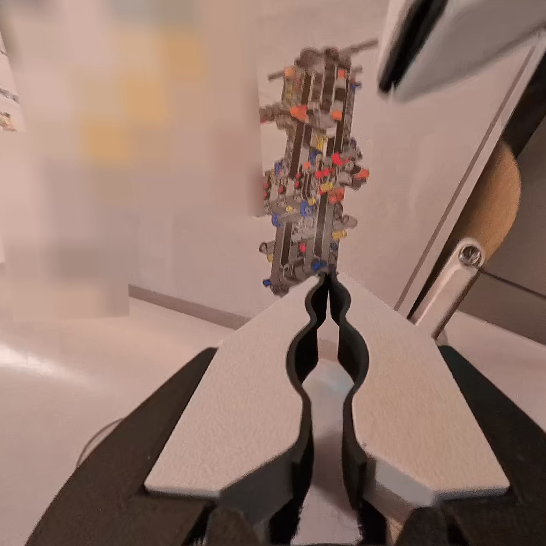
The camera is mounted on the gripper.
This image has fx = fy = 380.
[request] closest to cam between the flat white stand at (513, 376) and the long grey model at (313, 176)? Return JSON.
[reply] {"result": "long grey model"}
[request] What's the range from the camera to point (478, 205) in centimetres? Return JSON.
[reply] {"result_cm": 19.7}
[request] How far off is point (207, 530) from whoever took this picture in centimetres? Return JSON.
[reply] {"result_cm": 5.7}
